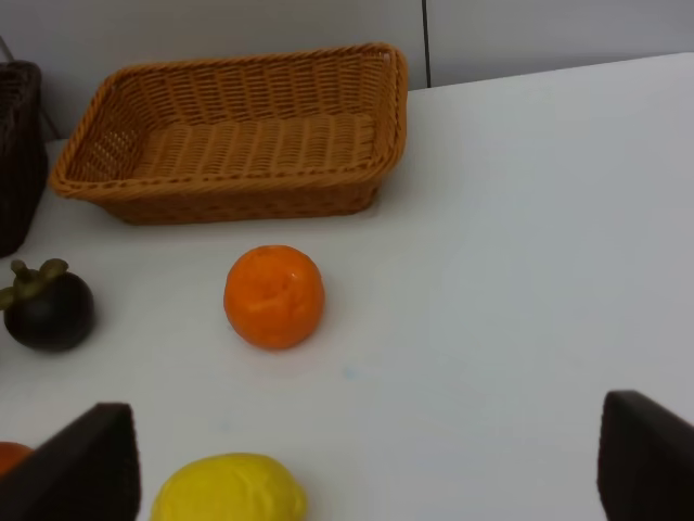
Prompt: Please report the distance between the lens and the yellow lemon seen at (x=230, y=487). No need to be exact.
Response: 0.35 metres

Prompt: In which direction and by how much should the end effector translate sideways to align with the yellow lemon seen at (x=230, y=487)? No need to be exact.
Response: Left by 0.06 metres

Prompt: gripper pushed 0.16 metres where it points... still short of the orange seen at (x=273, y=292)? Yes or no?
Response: Yes

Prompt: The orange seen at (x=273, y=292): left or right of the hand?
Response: Left

